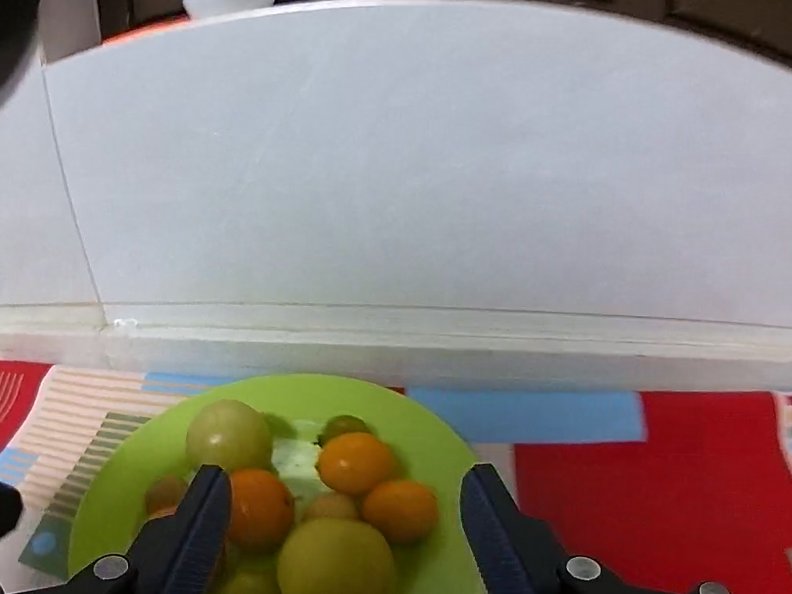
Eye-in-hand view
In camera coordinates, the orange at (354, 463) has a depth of 0.231 meters.
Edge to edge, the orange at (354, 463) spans 0.036 meters.
